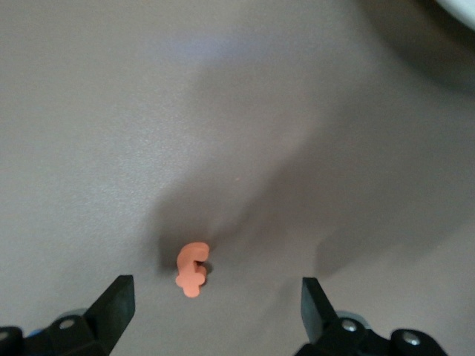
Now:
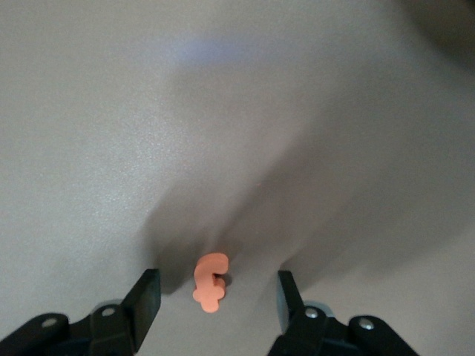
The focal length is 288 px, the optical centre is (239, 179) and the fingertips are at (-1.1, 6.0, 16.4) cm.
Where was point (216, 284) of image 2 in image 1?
[197, 271]
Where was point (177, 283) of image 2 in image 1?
[162, 270]
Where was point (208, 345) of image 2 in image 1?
[190, 329]
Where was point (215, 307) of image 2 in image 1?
[196, 292]
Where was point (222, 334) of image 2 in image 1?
[203, 319]
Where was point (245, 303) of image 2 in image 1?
[225, 290]
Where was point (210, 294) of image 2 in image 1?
[192, 280]
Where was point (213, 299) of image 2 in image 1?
[194, 285]
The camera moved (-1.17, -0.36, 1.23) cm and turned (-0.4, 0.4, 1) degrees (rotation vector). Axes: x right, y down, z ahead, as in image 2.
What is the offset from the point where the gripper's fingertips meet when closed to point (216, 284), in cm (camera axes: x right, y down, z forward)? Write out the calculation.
In image 1: (197, 271)
Lens distortion: small
Corrected for the turn = (197, 271) rotated by (0.4, -0.4, -1) degrees = (197, 270)
Parallax in x = 197 - 216 = -19 px
Pixels from centre = 197 - 239 = -42 px
Depth = (focal length × move right - pixels from centre × move ahead) / parallax = (288 × (-1.17) - (-42) × 1.23) / (-19) = (-336.96 - (-51.66)) / (-19) = -285.3 / (-19) = 15.0 cm
Right of the camera = (x - centre x) × depth / focal length = (216 - 239) × 15.0 / 288 = -1.2 cm
Down from the camera = (y - centre y) × depth / focal length = (284 - 179) × 15.0 / 288 = 5.5 cm
Offset = (right, down, depth) - fingertips = (-1.2, 5.5, 15.0) - (-1.1, 6.0, 16.4) = (-0.1, -0.5, -1.4) cm
Is that point where the fingertips would close? yes
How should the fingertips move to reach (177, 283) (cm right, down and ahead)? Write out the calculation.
In image 1: (162, 270)
Lens distortion: small
Corrected for the turn = (162, 270) rotated by (0.4, -0.4, -1) degrees = (162, 269)
Parallax in x = 162 - 177 = -15 px
Pixels from centre = 162 - 239 = -77 px
Depth = (focal length × move right - pixels from centre × move ahead) / parallax = (288 × (-1.17) - (-77) × 1.23) / (-15) = (-336.96 - (-94.71)) / (-15) = -242.25 / (-15) = 16.1 cm
Right of the camera = (x - centre x) × depth / focal length = (177 - 239) × 16.1 / 288 = -3.5 cm
Down from the camera = (y - centre y) × depth / focal length = (283 - 179) × 16.1 / 288 = 5.8 cm
Offset = (right, down, depth) - fingertips = (-3.5, 5.8, 16.1) - (-1.1, 6.0, 16.4) = (-2.4, -0.2, -0.3) cm
Is that point where the fingertips would close? maybe
